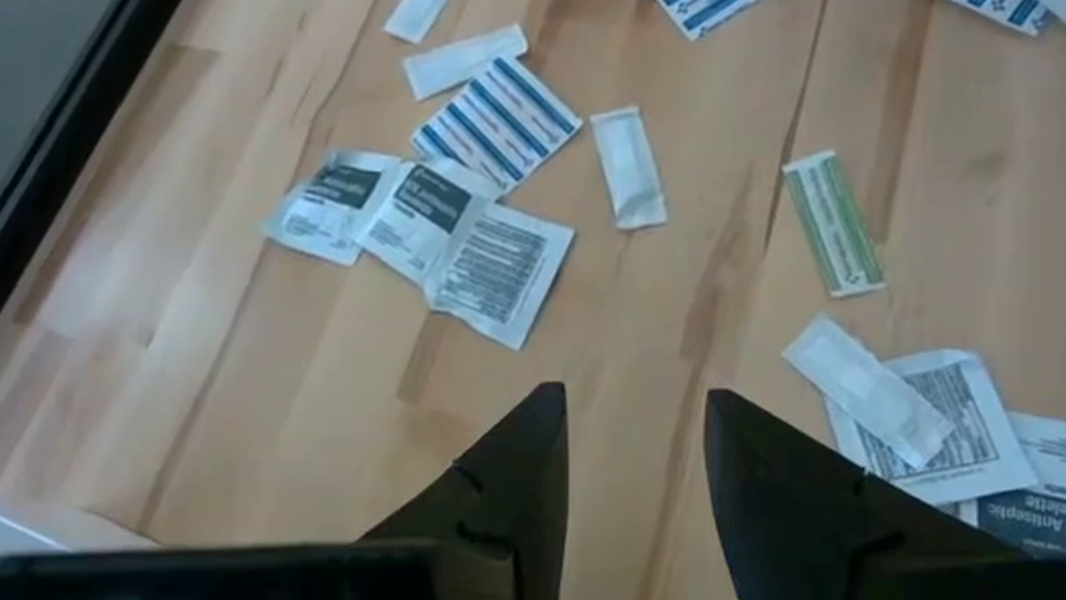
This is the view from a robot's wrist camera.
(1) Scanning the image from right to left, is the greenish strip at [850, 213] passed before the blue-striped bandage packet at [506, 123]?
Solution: yes
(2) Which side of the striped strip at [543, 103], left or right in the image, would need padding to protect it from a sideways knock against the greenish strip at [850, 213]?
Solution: right
